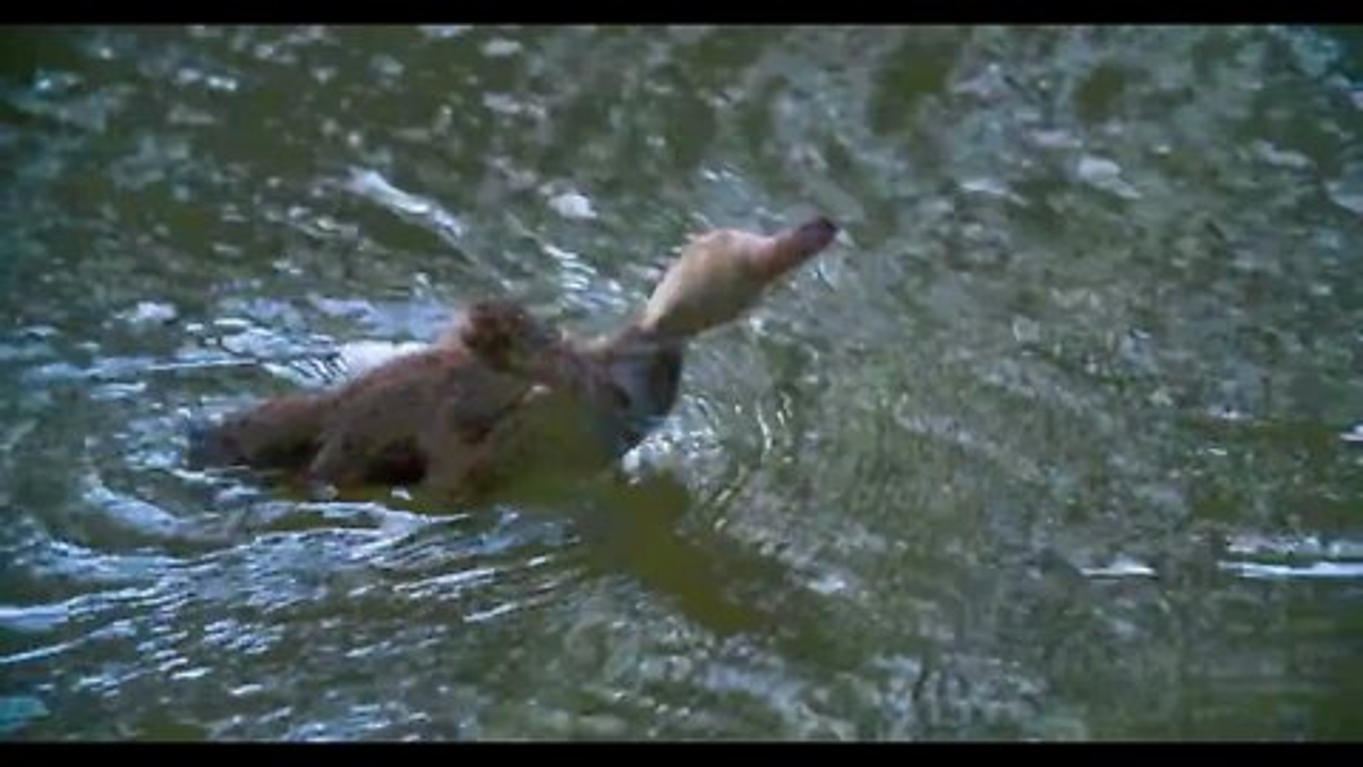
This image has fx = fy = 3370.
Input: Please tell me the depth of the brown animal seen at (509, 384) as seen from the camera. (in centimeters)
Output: 237.9 centimeters.
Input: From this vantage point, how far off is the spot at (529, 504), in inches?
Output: 94.0 inches.
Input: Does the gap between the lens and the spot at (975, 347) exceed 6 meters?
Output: No.
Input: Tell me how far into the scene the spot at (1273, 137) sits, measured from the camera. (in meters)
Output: 2.974 meters.
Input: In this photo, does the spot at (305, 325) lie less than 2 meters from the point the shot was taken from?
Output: No.
